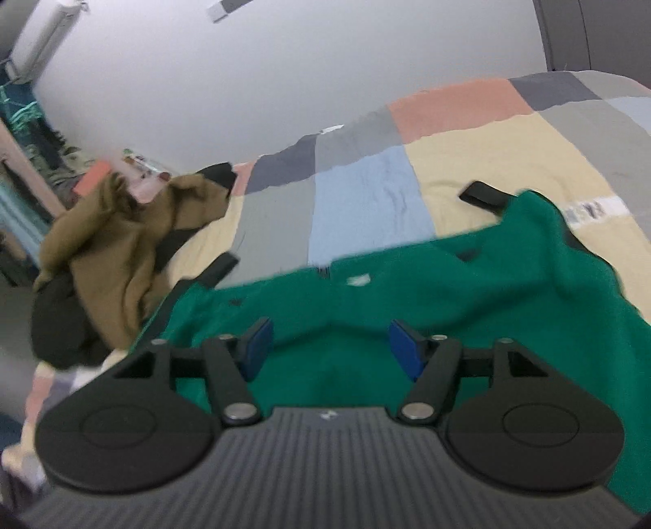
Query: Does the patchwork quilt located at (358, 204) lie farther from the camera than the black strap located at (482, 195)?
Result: yes
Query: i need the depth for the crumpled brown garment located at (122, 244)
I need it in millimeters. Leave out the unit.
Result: 437
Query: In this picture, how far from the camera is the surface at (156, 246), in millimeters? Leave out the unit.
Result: 493
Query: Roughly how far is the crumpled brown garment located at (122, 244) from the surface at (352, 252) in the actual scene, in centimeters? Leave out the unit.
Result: 39.9
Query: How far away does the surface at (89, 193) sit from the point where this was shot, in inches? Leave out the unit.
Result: 16.5
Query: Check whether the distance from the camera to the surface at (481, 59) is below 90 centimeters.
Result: no
